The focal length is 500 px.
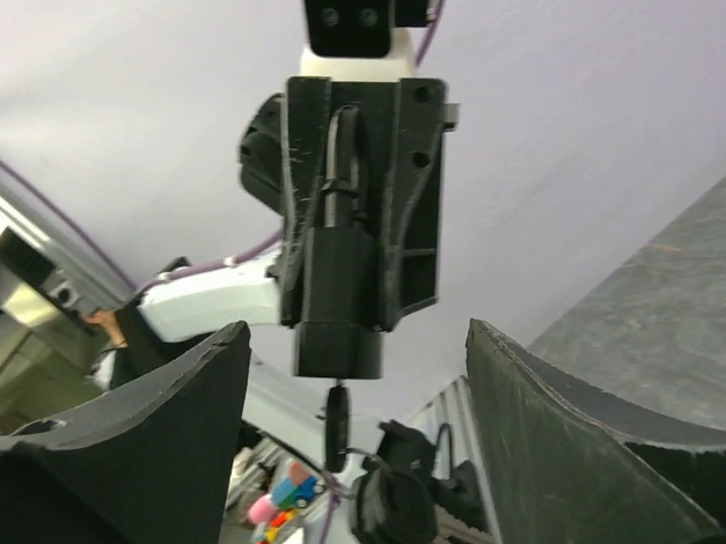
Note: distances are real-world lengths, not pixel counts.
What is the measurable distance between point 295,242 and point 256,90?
2.031 feet

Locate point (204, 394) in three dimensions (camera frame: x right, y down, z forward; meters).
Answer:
(-0.033, 0.025, 0.104)

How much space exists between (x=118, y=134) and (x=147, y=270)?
21.7cm

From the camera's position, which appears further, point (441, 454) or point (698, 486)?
point (441, 454)

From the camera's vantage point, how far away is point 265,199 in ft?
1.160

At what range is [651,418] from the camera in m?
0.078

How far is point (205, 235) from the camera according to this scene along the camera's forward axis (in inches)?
31.44

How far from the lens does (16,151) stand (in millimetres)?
783

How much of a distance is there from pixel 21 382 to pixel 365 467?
18.660 feet

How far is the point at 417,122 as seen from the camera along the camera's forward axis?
0.216 m

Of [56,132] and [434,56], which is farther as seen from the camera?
[56,132]

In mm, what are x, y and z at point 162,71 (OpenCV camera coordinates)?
(-293, -295, 729)

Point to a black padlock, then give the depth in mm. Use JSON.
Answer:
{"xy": [337, 300], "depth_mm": 151}

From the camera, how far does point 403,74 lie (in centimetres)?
24.7

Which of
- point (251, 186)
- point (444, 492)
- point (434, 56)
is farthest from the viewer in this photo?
point (434, 56)

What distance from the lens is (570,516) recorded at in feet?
0.244

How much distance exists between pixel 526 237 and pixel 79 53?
72.0cm

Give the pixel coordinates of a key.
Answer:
(335, 421)

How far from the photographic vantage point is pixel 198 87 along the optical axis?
28.83 inches
